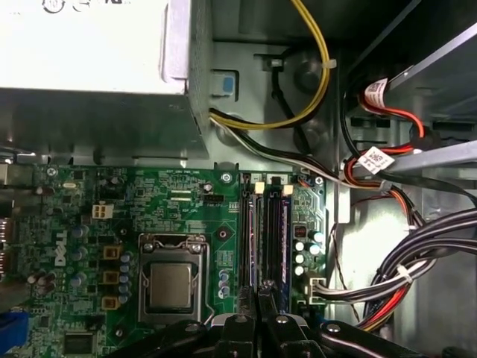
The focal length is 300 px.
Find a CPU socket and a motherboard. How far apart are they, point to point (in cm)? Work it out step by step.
CPU socket: at (173, 260), depth ~ 21.9 cm
Motherboard: at (121, 253), depth ~ 22.1 cm
Offset across the image ~ 3.9 cm
Depth offset = 22.1 - 21.9 = 0.2 cm
Distance = sqrt(offset across the image**2 + depth offset**2) = sqrt(3.9**2 + 0.2**2) = 3.9 cm
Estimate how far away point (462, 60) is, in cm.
13.8
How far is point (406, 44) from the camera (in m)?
0.163
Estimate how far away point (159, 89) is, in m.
0.088
